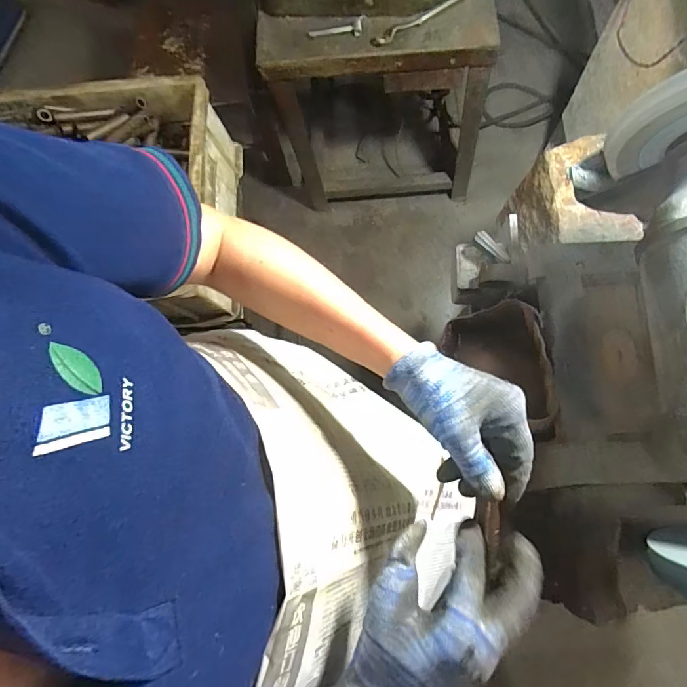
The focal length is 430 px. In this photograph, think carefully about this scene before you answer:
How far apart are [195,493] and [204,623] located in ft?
0.19

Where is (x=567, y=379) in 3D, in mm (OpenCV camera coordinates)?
(302, 48, 554)

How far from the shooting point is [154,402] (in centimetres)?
22.1

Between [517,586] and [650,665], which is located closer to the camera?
[517,586]

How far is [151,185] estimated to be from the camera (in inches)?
11.25

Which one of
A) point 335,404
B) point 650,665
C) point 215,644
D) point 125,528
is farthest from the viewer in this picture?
point 650,665

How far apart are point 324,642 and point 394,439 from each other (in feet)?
0.76

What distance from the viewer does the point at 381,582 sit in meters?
0.29

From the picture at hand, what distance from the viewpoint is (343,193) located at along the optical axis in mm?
1442

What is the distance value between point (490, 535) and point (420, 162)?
4.961ft

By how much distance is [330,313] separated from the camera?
0.34 meters

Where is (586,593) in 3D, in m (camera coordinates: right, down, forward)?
(0.368, 0.375, 0.636)

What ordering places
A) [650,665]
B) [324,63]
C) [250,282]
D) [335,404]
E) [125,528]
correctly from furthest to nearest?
[650,665]
[324,63]
[335,404]
[250,282]
[125,528]

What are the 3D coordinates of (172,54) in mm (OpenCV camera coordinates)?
(-483, -831, 1255)

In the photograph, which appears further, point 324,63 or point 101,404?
point 324,63

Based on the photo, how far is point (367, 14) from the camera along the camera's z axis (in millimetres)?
878

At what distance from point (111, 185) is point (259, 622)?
0.856 feet

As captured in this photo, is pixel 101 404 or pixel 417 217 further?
pixel 417 217

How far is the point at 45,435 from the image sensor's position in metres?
0.17

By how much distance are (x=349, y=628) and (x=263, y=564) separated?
4.88 inches

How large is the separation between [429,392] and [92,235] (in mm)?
226

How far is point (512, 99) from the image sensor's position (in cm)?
156.5

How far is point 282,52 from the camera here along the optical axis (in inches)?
34.55
